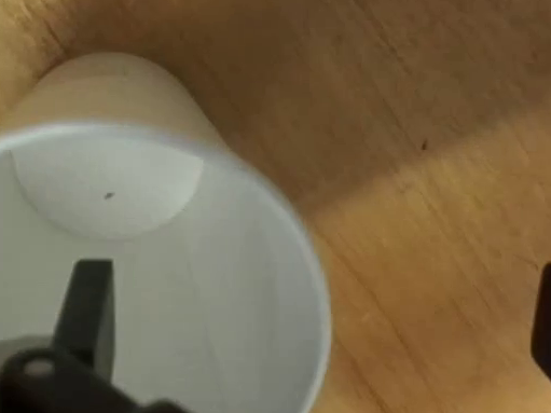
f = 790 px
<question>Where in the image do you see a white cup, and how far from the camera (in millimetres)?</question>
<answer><143, 245>, 247 mm</answer>
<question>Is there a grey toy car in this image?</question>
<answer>no</answer>
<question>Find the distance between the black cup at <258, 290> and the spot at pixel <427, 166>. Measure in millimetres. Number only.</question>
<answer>not in this picture</answer>
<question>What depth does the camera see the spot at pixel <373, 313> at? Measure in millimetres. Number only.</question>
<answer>285</answer>
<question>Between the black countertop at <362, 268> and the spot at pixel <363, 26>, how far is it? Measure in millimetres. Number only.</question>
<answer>not found</answer>
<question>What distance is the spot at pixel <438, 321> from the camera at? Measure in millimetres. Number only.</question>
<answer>291</answer>
